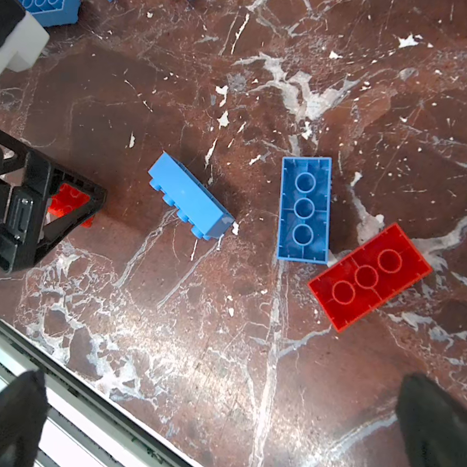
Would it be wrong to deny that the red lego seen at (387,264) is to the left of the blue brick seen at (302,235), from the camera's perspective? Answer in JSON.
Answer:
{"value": "no"}
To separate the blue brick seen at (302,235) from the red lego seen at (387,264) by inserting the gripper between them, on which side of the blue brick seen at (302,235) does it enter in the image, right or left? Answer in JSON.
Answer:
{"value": "right"}
